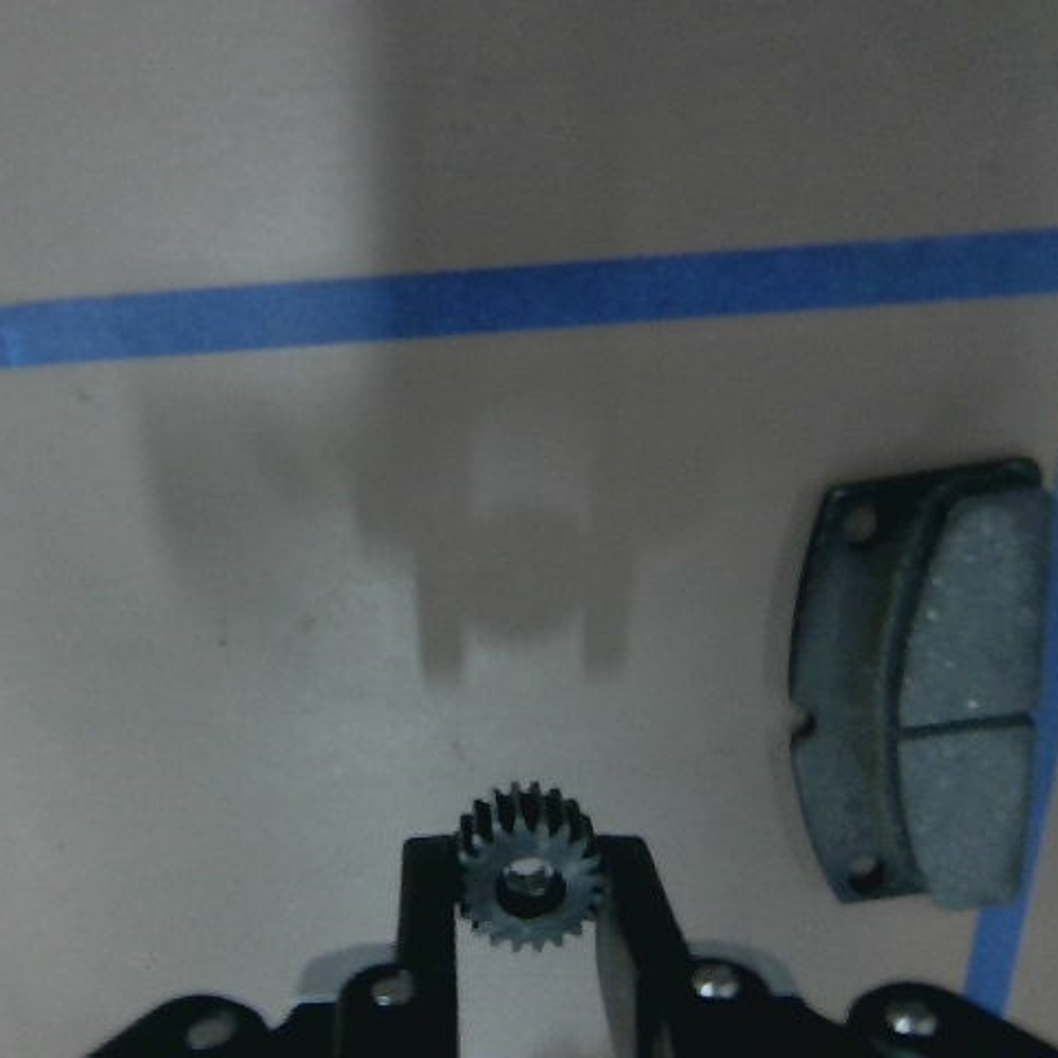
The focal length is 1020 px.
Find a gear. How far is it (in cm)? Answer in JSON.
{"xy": [534, 882], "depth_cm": 14.5}
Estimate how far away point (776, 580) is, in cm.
17.8
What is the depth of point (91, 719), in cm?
18.6
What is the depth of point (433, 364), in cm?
16.1
